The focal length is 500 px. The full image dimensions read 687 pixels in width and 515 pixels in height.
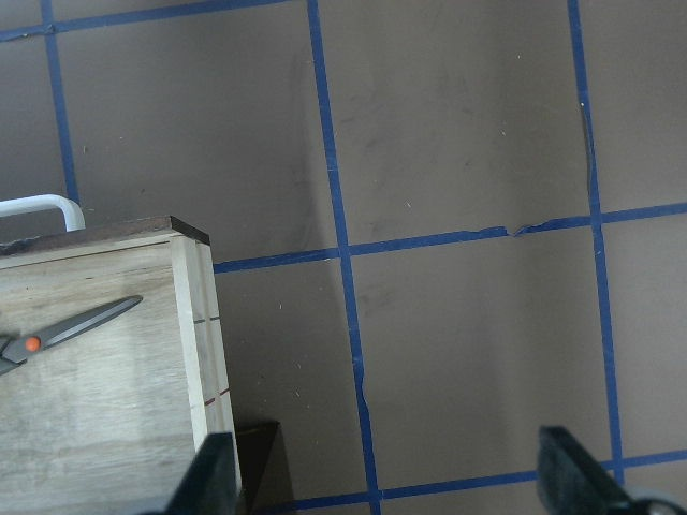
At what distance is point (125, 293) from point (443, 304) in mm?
276

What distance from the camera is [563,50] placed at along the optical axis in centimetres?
45.6

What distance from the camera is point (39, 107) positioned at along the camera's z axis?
458 millimetres

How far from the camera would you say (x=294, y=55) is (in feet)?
1.494

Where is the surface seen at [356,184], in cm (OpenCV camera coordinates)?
(1.1, -7.0, 46.3)

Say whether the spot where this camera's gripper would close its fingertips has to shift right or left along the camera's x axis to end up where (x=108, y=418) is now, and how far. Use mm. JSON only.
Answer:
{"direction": "left", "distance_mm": 182}

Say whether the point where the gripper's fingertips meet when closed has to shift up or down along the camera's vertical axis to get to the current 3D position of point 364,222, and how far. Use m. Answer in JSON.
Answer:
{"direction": "up", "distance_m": 0.092}

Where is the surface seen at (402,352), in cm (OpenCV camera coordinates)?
(5.4, 8.8, 47.4)

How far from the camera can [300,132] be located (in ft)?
1.510

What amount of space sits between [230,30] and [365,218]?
8.30 inches

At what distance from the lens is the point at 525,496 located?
0.484 m

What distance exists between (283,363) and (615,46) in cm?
42.5

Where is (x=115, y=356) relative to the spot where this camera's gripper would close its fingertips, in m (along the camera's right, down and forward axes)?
(-0.179, 0.013, 0.201)

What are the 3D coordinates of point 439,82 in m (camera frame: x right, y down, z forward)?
(0.087, -0.163, 0.457)

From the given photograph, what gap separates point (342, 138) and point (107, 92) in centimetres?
22.0

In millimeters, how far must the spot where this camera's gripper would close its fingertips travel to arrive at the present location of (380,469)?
353

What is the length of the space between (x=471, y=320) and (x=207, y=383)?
0.258m

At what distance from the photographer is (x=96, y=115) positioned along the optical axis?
0.459 meters

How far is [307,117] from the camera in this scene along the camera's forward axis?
45.9cm

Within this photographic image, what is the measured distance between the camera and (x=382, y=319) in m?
0.472

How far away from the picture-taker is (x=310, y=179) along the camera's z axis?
46.3 centimetres

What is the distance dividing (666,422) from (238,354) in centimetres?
41.7
